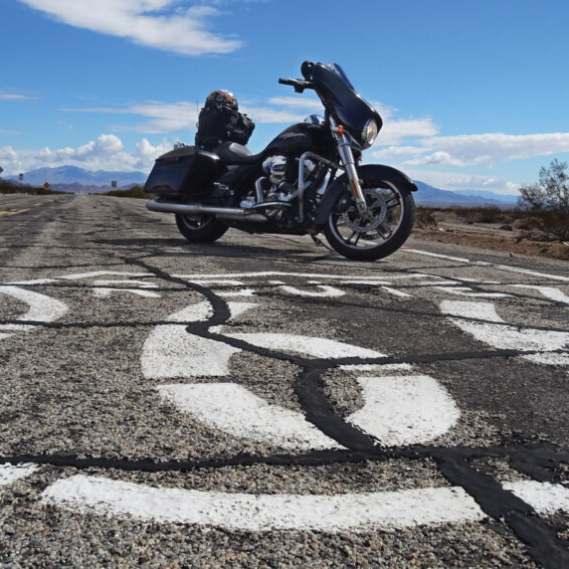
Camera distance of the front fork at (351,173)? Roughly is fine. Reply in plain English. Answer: Looks like 16 ft.
